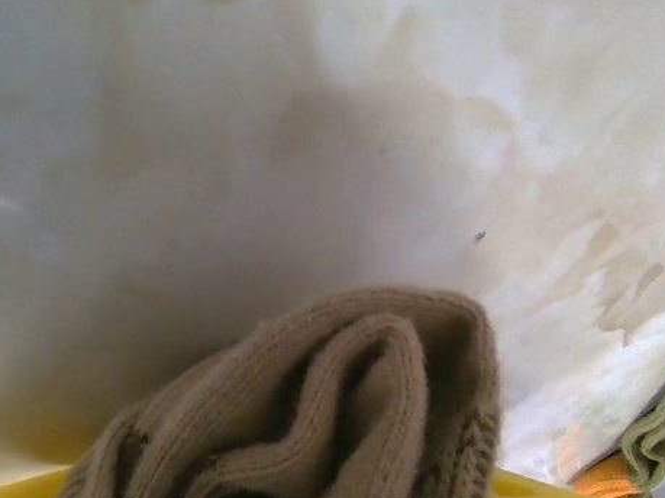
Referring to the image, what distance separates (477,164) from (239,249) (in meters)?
0.033

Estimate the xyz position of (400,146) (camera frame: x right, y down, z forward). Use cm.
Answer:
(0.8, -1.2, 6.7)

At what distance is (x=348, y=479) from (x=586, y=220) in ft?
0.216

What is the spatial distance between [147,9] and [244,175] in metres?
0.020

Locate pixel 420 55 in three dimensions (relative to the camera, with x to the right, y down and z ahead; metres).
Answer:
(0.009, -0.020, 0.060)

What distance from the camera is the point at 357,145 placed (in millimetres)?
64

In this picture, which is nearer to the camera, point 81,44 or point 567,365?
point 81,44

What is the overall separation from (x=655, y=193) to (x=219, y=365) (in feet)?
0.285

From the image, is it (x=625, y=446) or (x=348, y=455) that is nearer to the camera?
(x=348, y=455)

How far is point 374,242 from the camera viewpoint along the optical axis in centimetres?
7.8

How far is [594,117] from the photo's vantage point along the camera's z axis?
8.3 centimetres

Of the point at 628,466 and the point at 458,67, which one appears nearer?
the point at 458,67

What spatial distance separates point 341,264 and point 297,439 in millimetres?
24

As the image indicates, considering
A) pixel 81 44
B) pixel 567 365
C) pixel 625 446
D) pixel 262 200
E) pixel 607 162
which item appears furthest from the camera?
pixel 625 446

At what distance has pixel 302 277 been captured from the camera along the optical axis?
0.075 metres

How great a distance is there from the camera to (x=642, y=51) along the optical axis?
0.255ft

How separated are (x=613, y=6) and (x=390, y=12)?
31 mm

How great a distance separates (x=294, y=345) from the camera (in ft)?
0.231

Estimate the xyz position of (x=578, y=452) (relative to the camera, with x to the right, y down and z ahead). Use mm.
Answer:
(108, 90, 255)

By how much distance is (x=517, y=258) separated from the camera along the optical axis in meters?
0.101

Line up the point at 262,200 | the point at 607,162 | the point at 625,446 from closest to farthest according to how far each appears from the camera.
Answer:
the point at 262,200 < the point at 607,162 < the point at 625,446

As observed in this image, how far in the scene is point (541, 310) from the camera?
12.2 centimetres

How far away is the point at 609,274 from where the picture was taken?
0.413 ft
